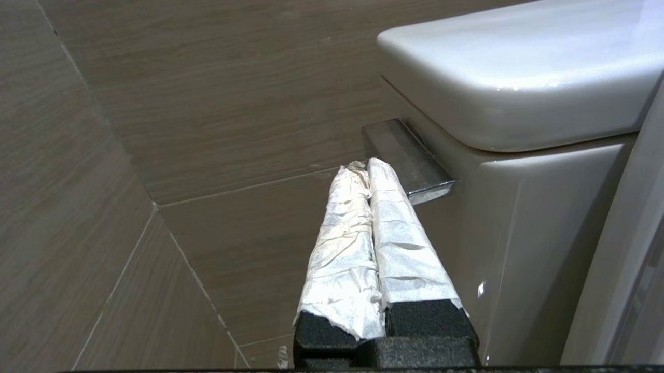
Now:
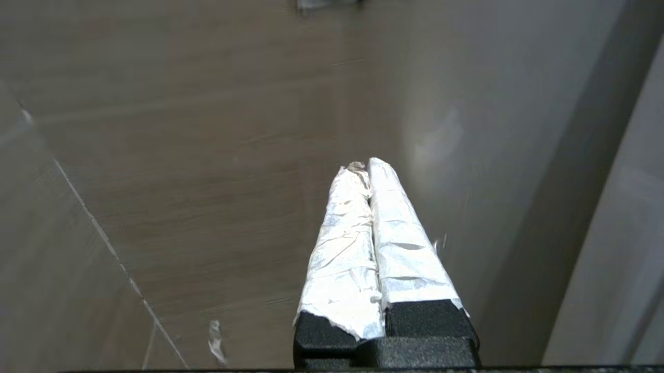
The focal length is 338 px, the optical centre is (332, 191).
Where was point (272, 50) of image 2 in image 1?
[332, 143]
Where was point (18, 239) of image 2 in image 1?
[159, 300]
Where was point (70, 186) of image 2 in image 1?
[179, 250]
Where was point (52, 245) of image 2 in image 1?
[175, 300]
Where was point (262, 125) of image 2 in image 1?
[324, 196]
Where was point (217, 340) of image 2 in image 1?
[284, 361]
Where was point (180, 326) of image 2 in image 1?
[255, 350]
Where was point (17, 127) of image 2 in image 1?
[150, 215]
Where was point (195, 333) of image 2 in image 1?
[267, 356]
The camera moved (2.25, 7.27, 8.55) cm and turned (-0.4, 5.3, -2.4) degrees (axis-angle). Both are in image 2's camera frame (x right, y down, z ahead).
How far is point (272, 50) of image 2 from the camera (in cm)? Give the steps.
In image 1: (332, 143)
Lens distortion: small
Without the rotation = (332, 143) rotated by (0.4, -5.3, 2.4) degrees = (303, 140)
Disparity in y = 140 - 50 = 90 px
Pixels from centre = 140 - 191 = -51 px
Depth = (focal length · move down - pixels from centre · move ahead) / disparity = (338 · 7.27 - (-51) · 8.55) / 90 = (2457.26 - (-436.05)) / 90 = 2893.31 / 90 = 32.1 cm
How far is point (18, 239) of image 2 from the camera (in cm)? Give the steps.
In image 1: (159, 300)
Lens distortion: small
Without the rotation = (159, 300) rotated by (0.4, -5.3, 2.4) degrees = (113, 295)
Disparity in x = 113 - 18 = 95 px
Pixels from centre = 113 - 332 = -219 px
Depth = (focal length · move right - pixels from centre · move ahead) / disparity = (338 · 2.25 - (-219) · 8.55) / 95 = (760.5 - (-1872.45)) / 95 = 2632.95 / 95 = 27.7 cm
